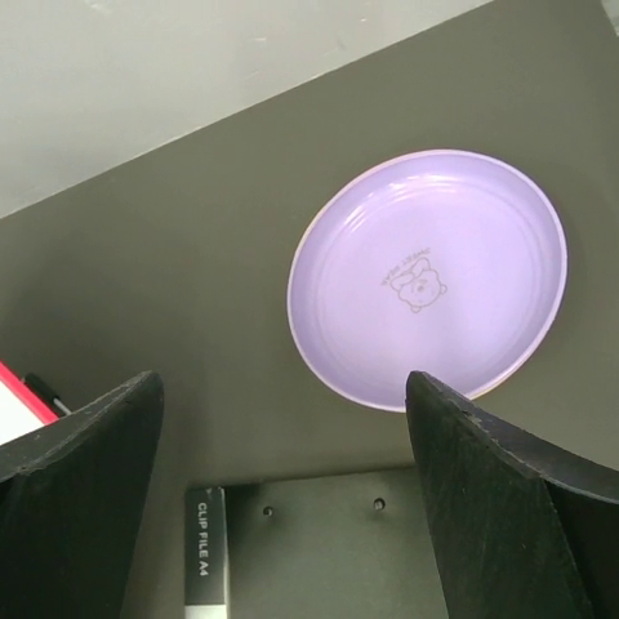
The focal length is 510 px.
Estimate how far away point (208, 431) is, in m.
0.434
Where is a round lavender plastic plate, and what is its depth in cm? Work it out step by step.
Pixel: (430, 270)
Edges: (287, 304), (566, 252)
Size in pixels = √((566 − 287)² + (304 − 252)²) = 284 px
True size ≈ 19.8 cm
Depth = focal length × true size / size in pixels = 510 × 19.8 / 284 = 35.6 cm
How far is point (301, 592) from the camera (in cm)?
35.5
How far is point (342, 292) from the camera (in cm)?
40.1
